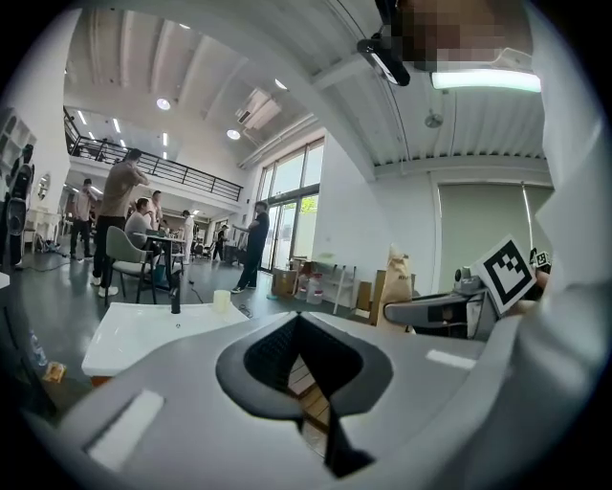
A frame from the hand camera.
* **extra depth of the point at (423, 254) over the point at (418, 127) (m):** 0.55
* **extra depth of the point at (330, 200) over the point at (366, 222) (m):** 0.59
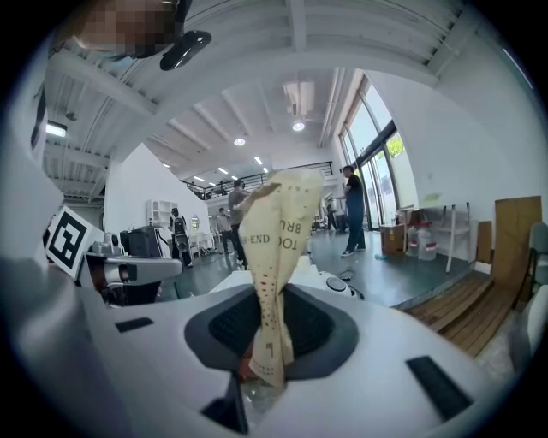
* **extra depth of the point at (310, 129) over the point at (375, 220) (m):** 2.27
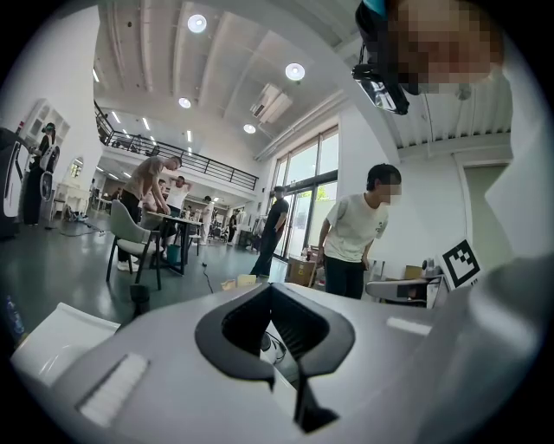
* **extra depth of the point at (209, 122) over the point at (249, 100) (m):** 1.07
